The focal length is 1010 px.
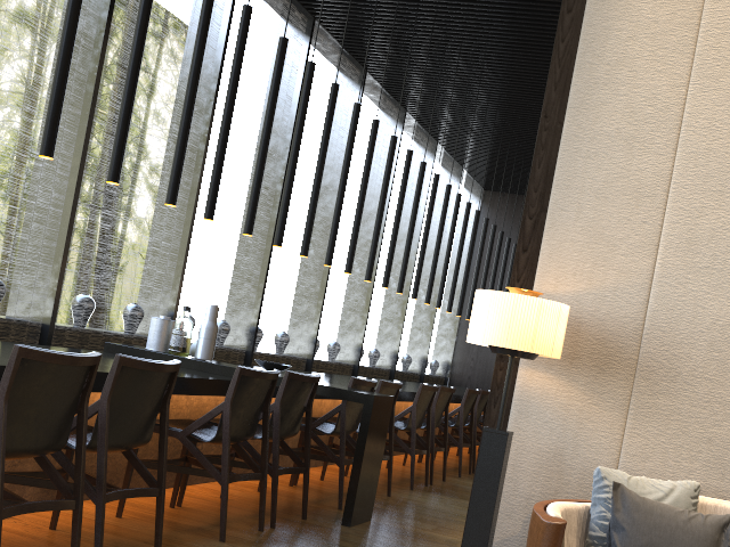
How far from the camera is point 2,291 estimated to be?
6.25 meters

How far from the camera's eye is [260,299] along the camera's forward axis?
9.46 meters

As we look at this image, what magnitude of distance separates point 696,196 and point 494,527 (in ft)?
5.12

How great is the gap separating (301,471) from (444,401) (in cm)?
301

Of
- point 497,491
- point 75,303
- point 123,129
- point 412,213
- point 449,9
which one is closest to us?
point 497,491

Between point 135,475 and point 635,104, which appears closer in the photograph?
point 635,104

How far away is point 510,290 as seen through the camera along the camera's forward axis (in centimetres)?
393

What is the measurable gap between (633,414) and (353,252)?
4.39 metres

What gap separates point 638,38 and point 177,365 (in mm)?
2327

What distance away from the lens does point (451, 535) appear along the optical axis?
595 cm

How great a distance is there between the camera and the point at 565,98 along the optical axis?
4.29 m

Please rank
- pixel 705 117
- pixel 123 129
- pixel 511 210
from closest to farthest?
pixel 705 117, pixel 123 129, pixel 511 210

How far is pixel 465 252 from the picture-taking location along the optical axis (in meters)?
16.5

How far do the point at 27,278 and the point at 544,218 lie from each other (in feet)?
12.6

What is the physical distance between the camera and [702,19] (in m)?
4.15

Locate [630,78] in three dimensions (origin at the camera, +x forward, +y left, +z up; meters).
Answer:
(4.21, -1.10, 0.81)

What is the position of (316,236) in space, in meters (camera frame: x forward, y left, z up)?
(10.61, 0.50, 0.38)

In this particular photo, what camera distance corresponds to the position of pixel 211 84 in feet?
26.8

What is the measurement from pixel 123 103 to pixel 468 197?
39.5 ft

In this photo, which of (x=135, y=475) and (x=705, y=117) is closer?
(x=705, y=117)

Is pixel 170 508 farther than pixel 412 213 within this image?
No

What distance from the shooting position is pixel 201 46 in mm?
5602

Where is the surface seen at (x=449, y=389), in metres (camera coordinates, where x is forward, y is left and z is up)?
(8.38, -0.71, -0.97)
